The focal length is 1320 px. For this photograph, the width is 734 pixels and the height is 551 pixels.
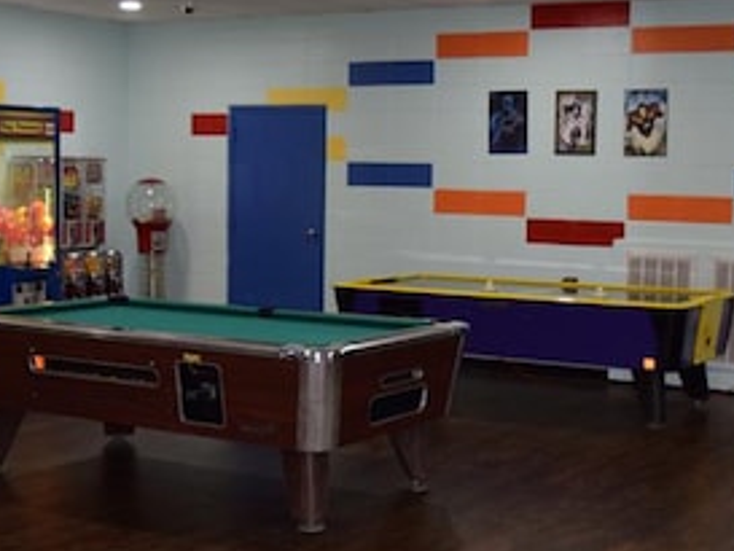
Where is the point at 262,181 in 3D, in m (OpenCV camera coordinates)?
(-0.84, -0.75, 10.66)

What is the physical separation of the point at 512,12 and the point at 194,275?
11.7 ft

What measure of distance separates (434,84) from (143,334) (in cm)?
487

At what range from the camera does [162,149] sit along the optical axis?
1117 centimetres

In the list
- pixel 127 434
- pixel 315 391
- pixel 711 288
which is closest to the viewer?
pixel 315 391

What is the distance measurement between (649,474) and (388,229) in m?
4.22

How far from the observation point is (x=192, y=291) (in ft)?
36.6

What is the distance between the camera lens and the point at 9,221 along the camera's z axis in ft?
30.1

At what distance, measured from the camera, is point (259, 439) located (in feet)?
16.9

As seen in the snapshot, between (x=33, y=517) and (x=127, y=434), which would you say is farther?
(x=127, y=434)

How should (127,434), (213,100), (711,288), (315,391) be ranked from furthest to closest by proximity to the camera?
1. (213,100)
2. (711,288)
3. (127,434)
4. (315,391)

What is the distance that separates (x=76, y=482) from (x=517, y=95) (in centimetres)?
470

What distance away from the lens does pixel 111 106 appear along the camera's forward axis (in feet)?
36.6

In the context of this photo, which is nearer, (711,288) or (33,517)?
(33,517)

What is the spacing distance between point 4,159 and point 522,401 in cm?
388

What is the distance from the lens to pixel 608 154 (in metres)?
9.12

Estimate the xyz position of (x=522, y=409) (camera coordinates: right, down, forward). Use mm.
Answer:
(932, 803, 7868)

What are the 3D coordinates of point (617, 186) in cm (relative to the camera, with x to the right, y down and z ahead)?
(173, -61, 911)

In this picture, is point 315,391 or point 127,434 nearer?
point 315,391

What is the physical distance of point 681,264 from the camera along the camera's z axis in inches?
349

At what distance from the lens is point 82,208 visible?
10436 mm

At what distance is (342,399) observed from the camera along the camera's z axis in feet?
16.7

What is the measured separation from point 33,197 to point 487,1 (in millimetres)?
3425
